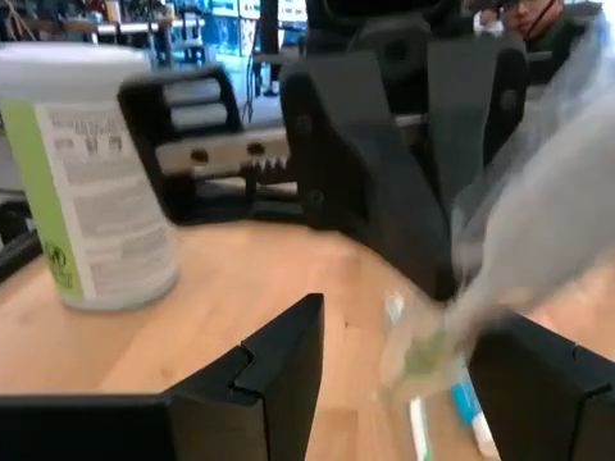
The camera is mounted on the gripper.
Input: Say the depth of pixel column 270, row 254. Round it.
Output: 48 cm
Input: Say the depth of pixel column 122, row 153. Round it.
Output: 33 cm
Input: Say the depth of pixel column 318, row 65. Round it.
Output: 12 cm
